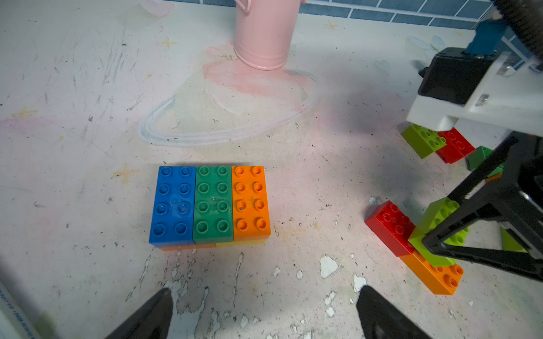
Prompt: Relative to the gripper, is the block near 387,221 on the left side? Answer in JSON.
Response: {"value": false}

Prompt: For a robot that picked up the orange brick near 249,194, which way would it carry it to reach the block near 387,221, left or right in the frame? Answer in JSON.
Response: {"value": "right"}

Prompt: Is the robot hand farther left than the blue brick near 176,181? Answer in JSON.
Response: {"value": false}

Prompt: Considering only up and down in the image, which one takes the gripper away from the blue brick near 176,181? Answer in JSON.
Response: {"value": "down"}

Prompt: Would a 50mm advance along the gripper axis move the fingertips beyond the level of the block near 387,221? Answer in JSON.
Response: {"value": false}

